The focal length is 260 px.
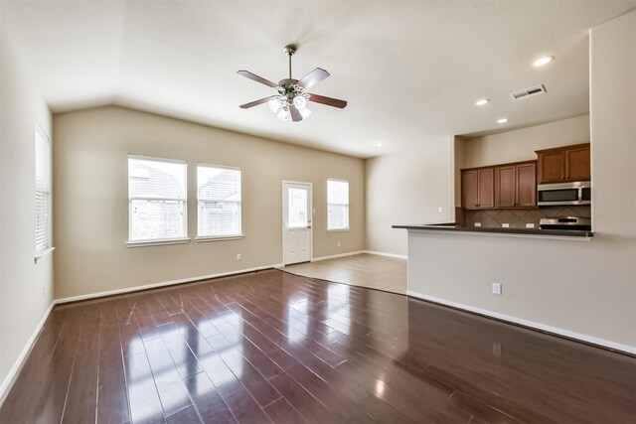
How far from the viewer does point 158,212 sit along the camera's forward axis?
4434 millimetres

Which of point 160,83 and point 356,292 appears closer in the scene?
point 160,83

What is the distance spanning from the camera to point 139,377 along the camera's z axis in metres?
2.04

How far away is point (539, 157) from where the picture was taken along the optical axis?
475 centimetres

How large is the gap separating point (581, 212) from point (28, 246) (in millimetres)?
7822

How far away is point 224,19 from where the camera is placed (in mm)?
2248

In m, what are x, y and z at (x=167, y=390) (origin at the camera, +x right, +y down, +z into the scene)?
(-1.10, 1.31, 1.89)

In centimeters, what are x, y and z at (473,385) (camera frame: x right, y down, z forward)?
(114, 128, 190)

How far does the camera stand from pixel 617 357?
7.35 feet

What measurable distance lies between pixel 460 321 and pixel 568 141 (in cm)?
432

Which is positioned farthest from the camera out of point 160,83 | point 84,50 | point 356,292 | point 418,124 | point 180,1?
point 418,124

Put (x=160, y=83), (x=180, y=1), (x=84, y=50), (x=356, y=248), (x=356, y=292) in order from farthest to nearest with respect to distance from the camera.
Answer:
1. (x=356, y=248)
2. (x=356, y=292)
3. (x=160, y=83)
4. (x=84, y=50)
5. (x=180, y=1)

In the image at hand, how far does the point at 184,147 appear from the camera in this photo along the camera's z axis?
15.4 ft

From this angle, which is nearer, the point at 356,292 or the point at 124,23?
the point at 124,23

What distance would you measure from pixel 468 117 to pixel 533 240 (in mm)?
2790

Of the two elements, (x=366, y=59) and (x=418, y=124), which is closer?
(x=366, y=59)

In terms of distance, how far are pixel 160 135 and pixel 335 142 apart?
363cm

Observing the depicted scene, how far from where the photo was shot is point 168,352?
95.2 inches

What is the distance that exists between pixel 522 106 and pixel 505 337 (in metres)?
3.65

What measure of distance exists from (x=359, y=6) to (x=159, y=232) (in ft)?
14.3

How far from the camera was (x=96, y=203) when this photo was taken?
3.91 metres

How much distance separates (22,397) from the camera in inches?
71.9

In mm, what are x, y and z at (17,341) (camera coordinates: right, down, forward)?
(-2574, 1106, 2215)
